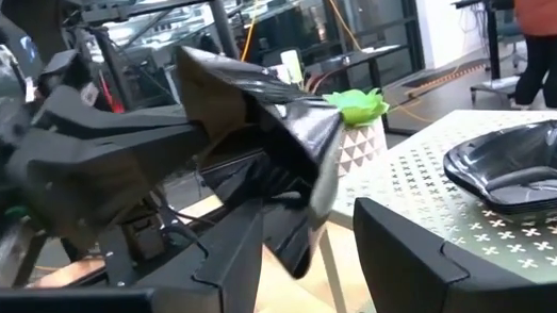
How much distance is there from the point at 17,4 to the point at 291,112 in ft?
1.15

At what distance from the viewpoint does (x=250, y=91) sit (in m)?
0.14

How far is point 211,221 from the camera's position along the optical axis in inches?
21.75

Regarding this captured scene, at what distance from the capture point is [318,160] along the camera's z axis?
0.12 metres

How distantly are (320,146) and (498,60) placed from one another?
12.430ft

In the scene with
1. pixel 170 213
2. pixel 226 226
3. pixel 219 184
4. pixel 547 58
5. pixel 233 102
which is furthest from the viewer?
pixel 547 58

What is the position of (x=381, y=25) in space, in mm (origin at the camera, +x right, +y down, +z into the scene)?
(1274, -1623, 4212)

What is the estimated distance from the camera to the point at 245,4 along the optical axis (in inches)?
138.52

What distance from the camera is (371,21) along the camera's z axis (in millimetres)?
4161

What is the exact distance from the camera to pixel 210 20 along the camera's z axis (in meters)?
3.40

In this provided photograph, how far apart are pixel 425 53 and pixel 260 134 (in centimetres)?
464.9

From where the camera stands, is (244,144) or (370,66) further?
(370,66)

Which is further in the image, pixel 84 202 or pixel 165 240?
pixel 165 240

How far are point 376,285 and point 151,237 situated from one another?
0.45 m

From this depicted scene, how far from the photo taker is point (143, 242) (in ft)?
1.55

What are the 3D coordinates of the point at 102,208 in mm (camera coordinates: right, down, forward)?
(-87, 25, 170)

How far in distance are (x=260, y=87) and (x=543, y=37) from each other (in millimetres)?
2694

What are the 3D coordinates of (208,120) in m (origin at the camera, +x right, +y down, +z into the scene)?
(-0.034, -0.017, 0.168)

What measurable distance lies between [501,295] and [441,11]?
4.62 m

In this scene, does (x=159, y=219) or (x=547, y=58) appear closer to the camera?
(x=159, y=219)

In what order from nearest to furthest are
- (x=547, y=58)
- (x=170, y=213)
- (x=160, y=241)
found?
1. (x=160, y=241)
2. (x=170, y=213)
3. (x=547, y=58)

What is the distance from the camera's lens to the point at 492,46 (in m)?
3.15

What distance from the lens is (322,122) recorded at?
0.13m
